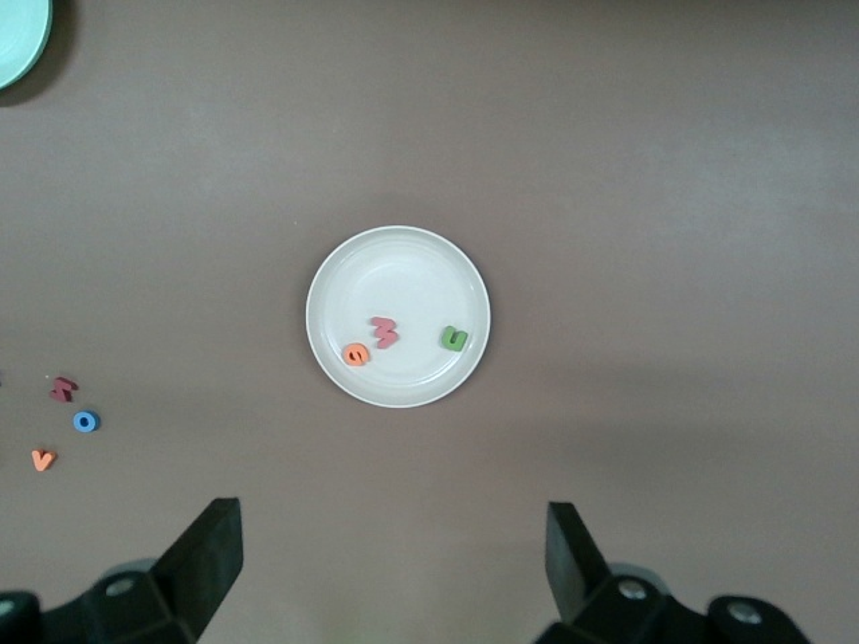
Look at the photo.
Operator: What's the spacing between the jaw tips and the beige plate at x=403, y=274? Give it in cm. Round it. Return JSON.
Robot: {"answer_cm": 42}
